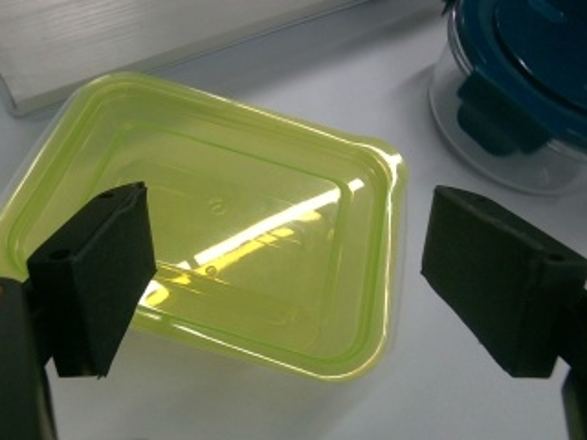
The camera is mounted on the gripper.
The image puts the yellow-green tray located at <204, 220> at a depth of 206 mm.
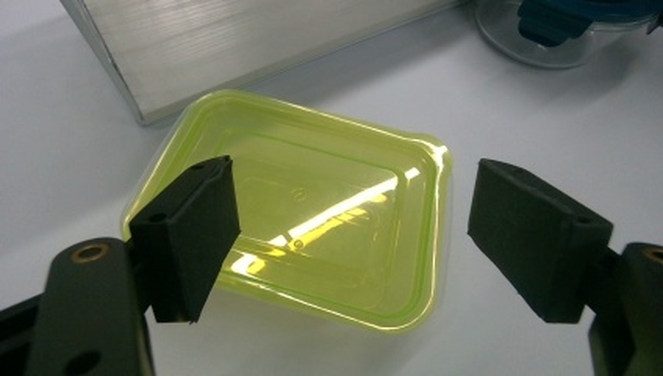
The image puts the yellow container located at <313, 212> at a depth of 221 mm.
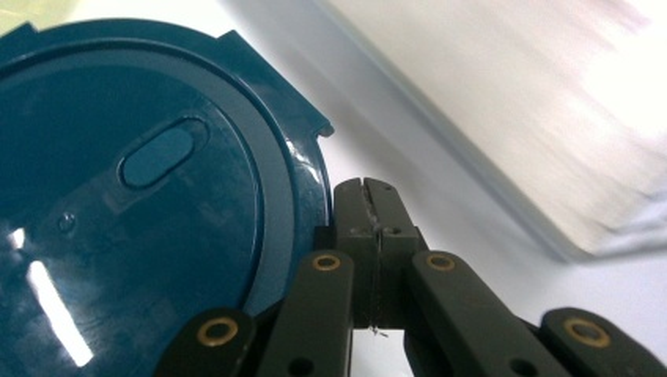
The image puts the dark blue lid located at <148, 195> at a depth of 100 mm.
